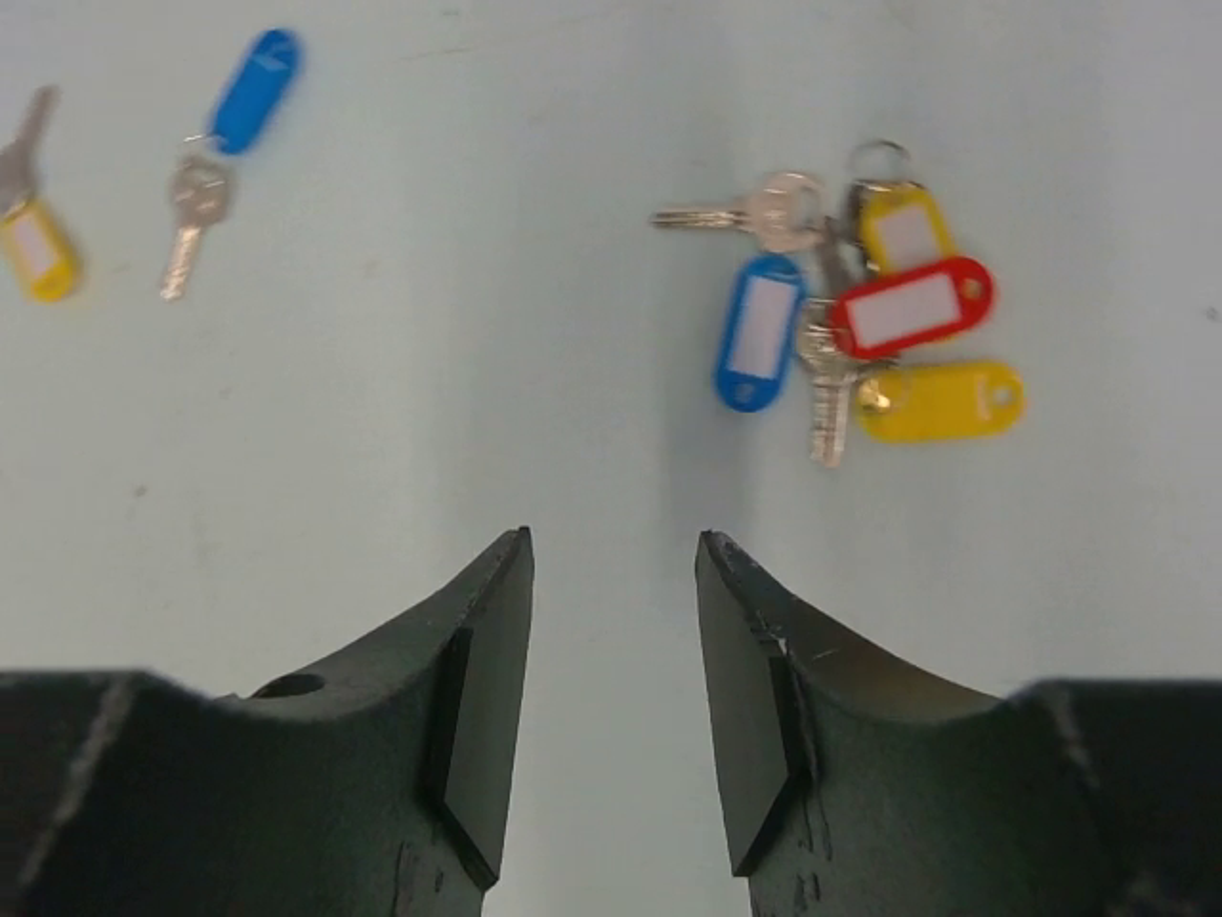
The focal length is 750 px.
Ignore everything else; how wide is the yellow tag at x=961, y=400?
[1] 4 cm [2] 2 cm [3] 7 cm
2
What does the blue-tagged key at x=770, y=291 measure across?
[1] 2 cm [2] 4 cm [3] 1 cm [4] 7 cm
1
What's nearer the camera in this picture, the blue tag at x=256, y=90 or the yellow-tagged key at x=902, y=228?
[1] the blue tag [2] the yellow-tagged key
2
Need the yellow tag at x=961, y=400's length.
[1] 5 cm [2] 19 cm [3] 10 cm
1
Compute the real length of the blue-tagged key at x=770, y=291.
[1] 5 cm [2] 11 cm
1
